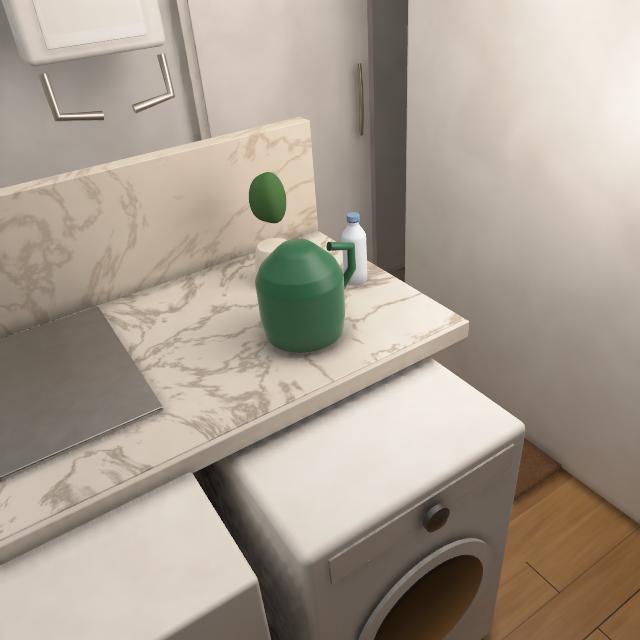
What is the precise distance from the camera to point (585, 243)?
68.36 inches

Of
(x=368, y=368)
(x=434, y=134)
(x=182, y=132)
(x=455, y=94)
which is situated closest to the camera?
(x=368, y=368)

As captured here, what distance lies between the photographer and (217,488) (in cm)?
144.8

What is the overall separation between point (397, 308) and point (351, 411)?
34.1cm

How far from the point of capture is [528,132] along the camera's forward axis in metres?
1.77

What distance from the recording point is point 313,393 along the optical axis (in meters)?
1.26

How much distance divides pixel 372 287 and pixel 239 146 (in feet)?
1.81

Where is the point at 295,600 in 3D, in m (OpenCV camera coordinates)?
(-0.048, 0.552, 1.150)

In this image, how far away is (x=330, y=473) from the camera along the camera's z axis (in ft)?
3.82

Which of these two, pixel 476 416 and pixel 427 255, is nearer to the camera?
pixel 476 416

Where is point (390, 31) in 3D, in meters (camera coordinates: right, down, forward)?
(0.318, -1.299, 2.632)

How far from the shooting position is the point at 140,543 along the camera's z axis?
1024 mm

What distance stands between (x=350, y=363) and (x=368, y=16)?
1.78 metres

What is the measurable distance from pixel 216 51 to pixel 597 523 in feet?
7.05

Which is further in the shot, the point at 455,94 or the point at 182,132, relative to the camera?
the point at 182,132

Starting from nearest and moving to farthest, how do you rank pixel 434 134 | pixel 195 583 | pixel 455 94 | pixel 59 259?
1. pixel 195 583
2. pixel 59 259
3. pixel 455 94
4. pixel 434 134

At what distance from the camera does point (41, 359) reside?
4.656 feet

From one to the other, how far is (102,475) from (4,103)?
1.47 m

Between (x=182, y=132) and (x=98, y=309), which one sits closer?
(x=98, y=309)

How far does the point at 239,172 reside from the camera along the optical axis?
5.572ft

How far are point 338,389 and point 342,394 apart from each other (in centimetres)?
2.2

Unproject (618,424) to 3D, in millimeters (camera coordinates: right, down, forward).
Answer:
(956, 335, 1872)

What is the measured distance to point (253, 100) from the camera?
91.70 inches
